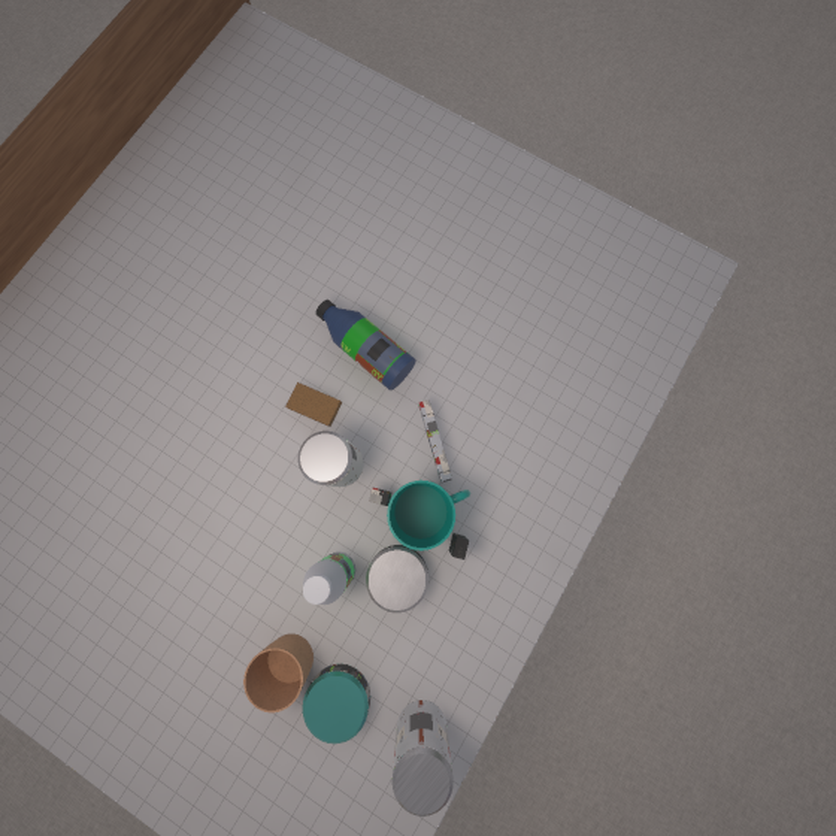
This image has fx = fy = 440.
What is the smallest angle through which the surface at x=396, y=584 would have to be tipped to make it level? 0°
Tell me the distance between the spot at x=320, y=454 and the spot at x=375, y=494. 10.5 cm
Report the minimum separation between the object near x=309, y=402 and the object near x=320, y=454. 2.5 cm
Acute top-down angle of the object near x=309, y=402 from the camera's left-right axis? 24°
